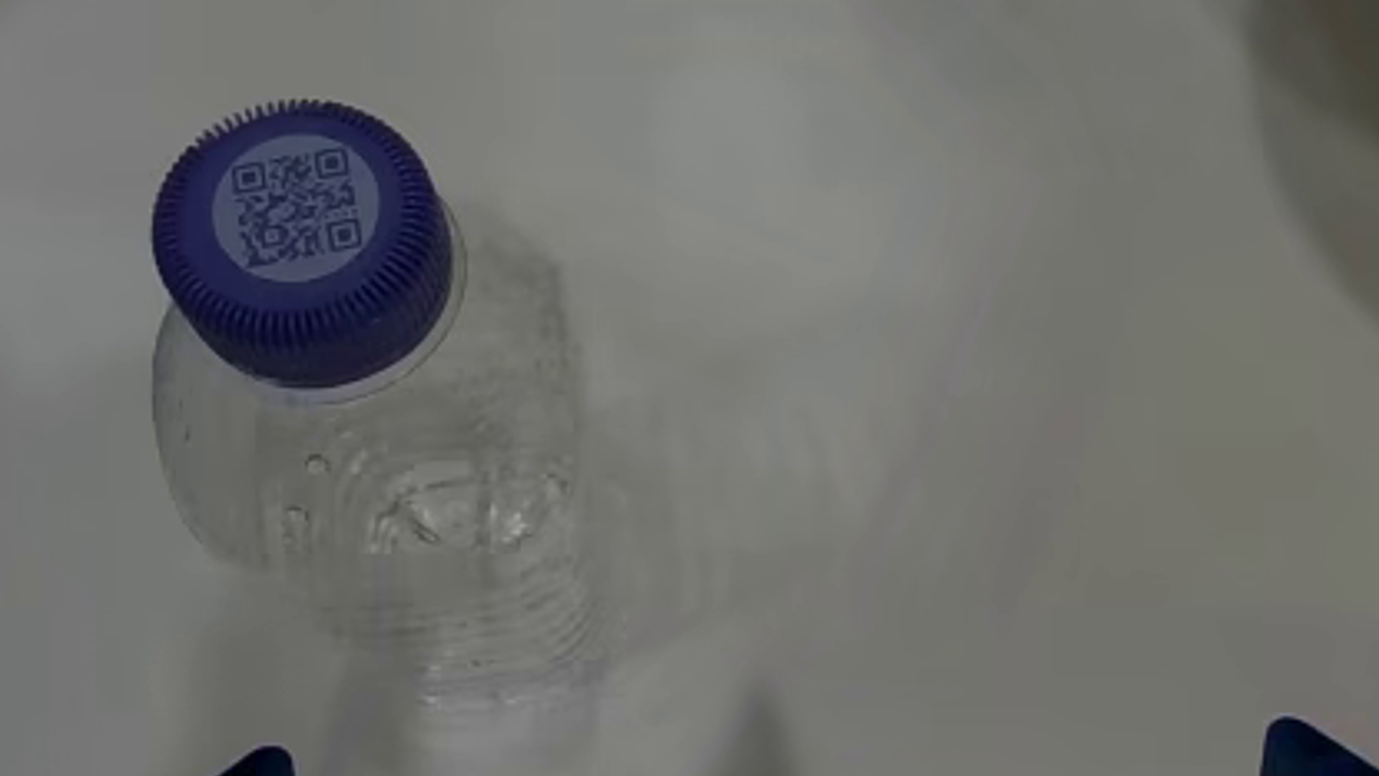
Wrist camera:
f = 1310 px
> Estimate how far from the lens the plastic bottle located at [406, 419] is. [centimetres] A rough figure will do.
roughly 16 centimetres
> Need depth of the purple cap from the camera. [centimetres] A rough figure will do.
roughly 14 centimetres
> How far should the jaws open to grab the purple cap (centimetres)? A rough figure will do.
roughly 3 centimetres
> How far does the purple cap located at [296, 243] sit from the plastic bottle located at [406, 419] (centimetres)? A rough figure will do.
roughly 3 centimetres
